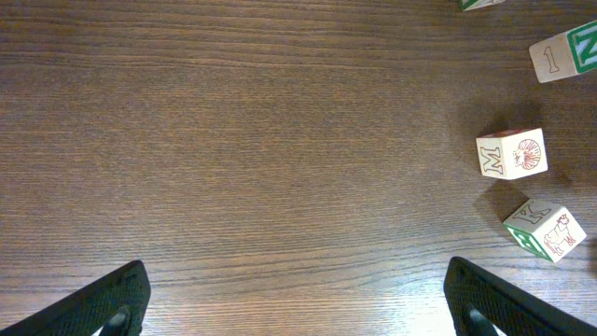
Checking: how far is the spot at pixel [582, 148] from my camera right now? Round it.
around 24 cm
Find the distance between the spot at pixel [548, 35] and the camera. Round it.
around 23 cm
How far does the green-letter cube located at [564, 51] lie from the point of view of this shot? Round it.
around 21 cm
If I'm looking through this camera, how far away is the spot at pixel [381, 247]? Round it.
around 24 cm
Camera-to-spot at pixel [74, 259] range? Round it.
around 22 cm
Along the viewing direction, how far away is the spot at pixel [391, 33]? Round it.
around 22 cm
